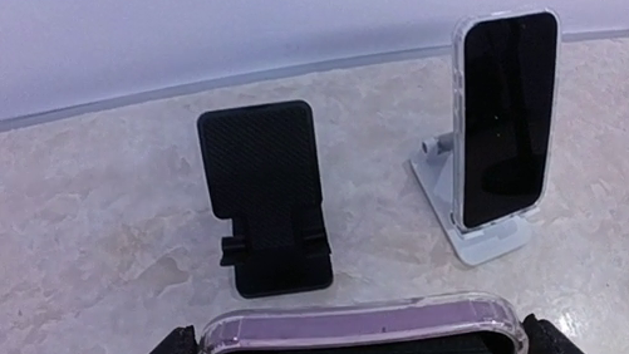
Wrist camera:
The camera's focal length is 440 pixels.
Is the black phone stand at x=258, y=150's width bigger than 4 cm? yes
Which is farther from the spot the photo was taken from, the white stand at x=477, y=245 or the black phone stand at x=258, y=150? white stand
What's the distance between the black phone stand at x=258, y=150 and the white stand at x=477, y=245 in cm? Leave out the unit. 17.9
